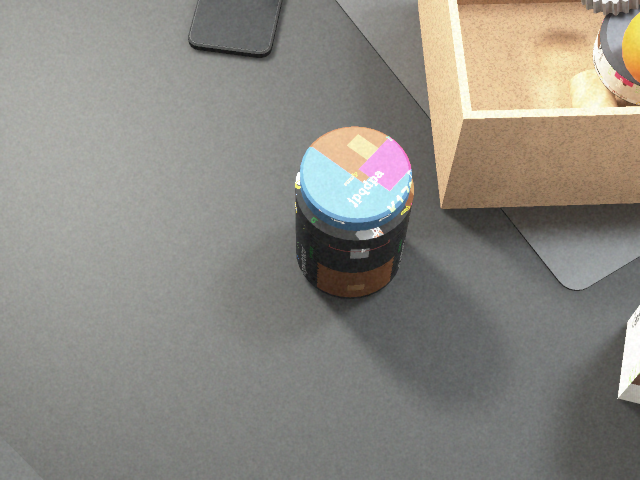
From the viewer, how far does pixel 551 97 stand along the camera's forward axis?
0.806 m

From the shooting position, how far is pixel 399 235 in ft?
2.181

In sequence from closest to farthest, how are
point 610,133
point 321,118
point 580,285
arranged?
point 610,133
point 580,285
point 321,118

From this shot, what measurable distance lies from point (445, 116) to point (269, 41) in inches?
7.06

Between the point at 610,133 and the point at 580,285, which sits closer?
the point at 610,133

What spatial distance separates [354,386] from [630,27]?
31.5cm

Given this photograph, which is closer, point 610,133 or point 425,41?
point 610,133

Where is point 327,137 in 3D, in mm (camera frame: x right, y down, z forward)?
(5, -66, 652)

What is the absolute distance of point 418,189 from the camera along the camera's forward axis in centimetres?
77.0

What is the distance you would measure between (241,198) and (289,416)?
17.5 cm

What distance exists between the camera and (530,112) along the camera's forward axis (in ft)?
2.156

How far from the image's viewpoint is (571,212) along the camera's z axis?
761mm

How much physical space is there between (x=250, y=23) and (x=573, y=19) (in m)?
0.270

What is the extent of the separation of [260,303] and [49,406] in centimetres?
16.1

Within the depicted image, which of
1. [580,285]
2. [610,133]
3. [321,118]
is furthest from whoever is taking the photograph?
[321,118]

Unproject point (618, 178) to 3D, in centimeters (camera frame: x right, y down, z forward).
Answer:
(21.7, -4.5, 73.1)

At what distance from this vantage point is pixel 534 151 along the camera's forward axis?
2.275 ft

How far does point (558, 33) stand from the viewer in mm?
836

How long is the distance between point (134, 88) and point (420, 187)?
24.3 centimetres

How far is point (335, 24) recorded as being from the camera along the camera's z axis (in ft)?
2.765

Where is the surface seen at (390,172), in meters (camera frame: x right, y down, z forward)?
(0.045, -0.043, 0.640)

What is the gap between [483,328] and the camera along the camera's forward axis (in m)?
0.718

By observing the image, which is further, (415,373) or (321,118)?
(321,118)
